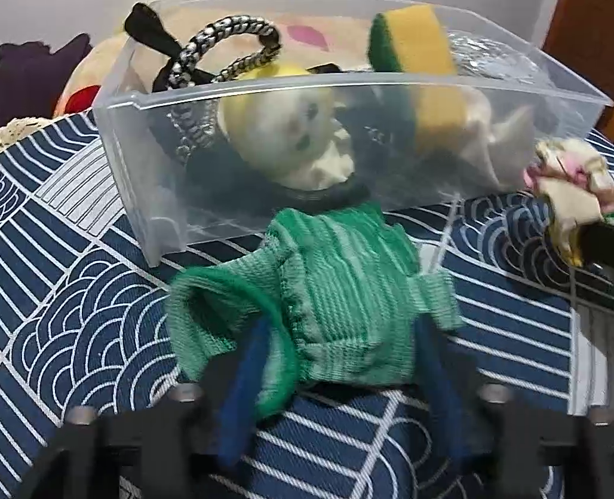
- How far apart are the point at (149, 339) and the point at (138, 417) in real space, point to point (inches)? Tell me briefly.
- Straight line: 2.2 in.
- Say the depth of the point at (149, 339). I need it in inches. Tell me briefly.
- Maybe 5.1 in.
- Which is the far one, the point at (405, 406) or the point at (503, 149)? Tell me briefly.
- The point at (503, 149) is the more distant one.
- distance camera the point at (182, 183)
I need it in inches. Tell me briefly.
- The depth is 4.9 in.
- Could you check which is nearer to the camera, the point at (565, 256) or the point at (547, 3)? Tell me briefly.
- The point at (565, 256) is closer to the camera.
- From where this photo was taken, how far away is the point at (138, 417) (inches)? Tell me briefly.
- The camera is 3.0 in from the point at (138, 417).
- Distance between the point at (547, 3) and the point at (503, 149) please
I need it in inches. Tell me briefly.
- approx 94.6 in
